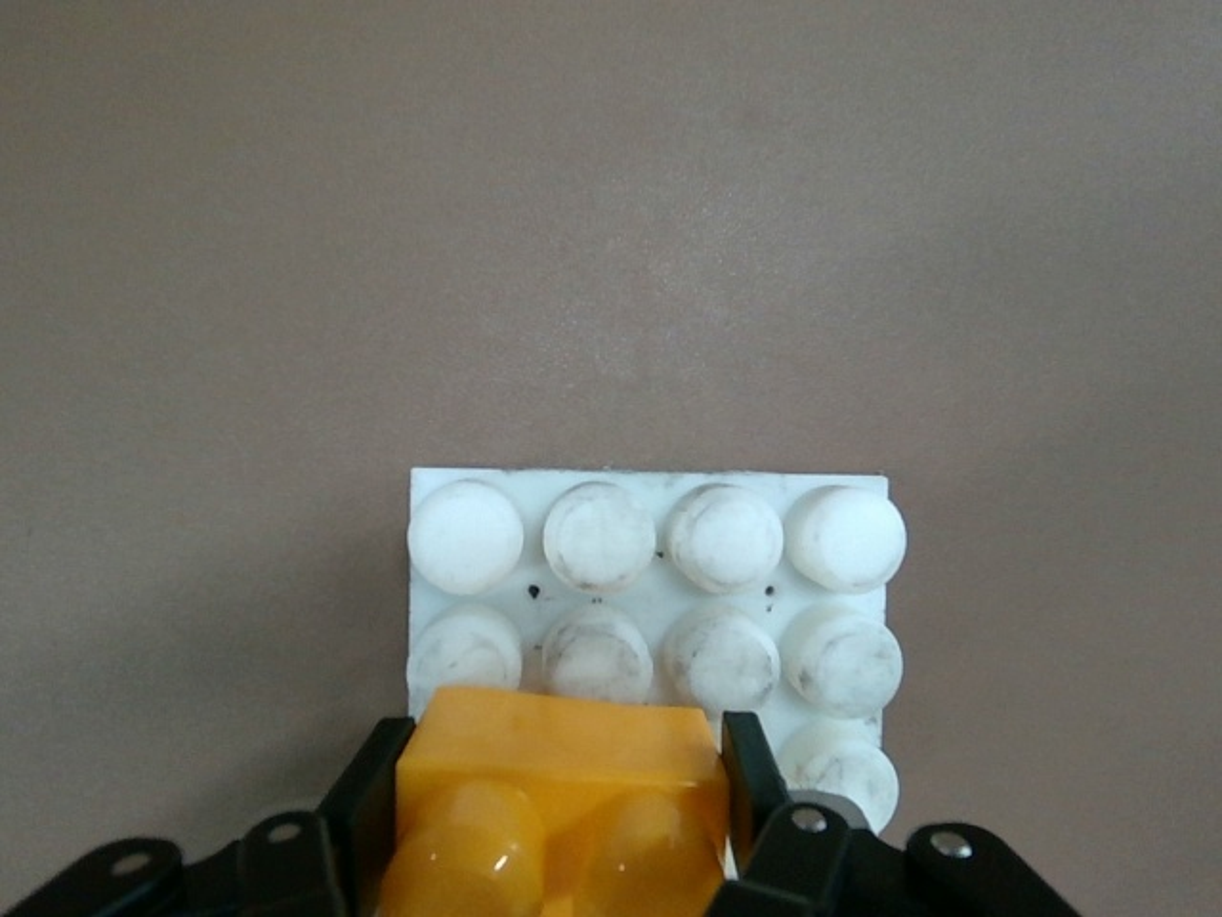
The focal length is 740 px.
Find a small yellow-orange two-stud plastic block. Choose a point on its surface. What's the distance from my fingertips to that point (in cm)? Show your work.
Where the fingertips would meet: at (570, 746), depth ~ 16.4 cm
Small yellow-orange two-stud plastic block: at (541, 807), depth ~ 13.6 cm
Forward = object depth - fingertip depth = 13.6 - 16.4 = -2.8 cm
Right of the fingertips ~ -0.4 cm
Down from the fingertips ~ 0.1 cm
Distance = sqrt(forward**2 + right**2 + down**2) = sqrt((-2.8)**2 + (-0.4)**2 + 0.1**2) = 2.8 cm
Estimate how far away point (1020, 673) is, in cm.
21.2
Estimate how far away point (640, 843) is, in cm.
12.8
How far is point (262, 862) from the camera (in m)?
0.104
